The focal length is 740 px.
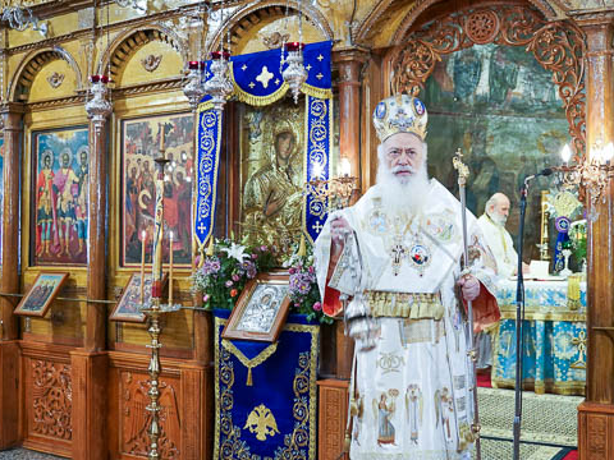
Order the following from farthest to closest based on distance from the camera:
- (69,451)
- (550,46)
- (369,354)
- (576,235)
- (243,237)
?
(576,235) → (69,451) → (243,237) → (550,46) → (369,354)

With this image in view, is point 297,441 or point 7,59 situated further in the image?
point 7,59

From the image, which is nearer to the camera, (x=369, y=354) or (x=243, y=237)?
(x=369, y=354)

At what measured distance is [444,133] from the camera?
924cm

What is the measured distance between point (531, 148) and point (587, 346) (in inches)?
192

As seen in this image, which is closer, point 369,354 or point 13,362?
point 369,354

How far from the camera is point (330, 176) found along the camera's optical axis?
6.04 metres

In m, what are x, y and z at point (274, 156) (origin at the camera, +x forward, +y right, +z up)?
(6.57, -0.29, 0.65)

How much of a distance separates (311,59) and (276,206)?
4.28 ft

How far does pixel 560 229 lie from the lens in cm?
931

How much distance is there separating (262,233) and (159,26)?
2.28m

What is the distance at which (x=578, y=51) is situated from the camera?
5357 millimetres

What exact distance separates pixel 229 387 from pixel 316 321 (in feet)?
3.45

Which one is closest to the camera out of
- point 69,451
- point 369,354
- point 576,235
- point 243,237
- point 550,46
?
point 369,354

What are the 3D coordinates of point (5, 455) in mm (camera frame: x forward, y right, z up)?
(7719, -3194, -2393)

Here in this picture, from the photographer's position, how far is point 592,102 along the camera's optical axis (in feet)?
16.5

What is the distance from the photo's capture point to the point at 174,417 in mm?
6811

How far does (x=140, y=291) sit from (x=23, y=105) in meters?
3.00

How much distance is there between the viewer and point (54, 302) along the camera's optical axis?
7.83 metres

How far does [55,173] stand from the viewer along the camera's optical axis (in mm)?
8043

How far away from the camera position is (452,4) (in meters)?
5.90

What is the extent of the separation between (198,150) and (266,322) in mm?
1679

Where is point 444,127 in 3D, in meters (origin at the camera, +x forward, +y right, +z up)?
(9.23, 1.69, 1.26)
